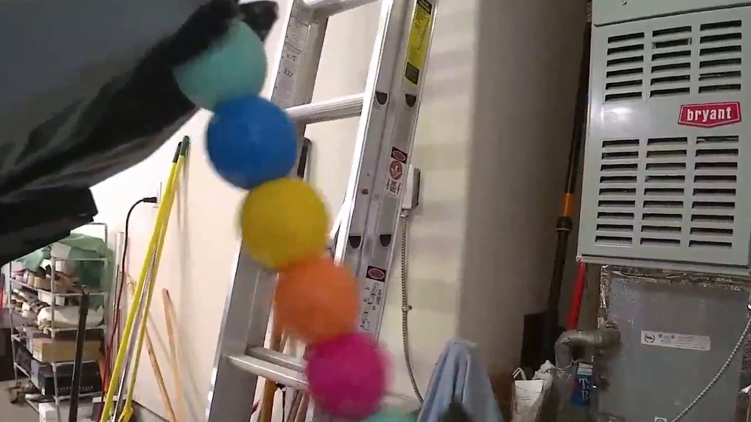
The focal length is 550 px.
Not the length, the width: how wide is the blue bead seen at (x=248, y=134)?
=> 0.016 meters
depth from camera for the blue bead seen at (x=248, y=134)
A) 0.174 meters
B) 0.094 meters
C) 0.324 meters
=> B)
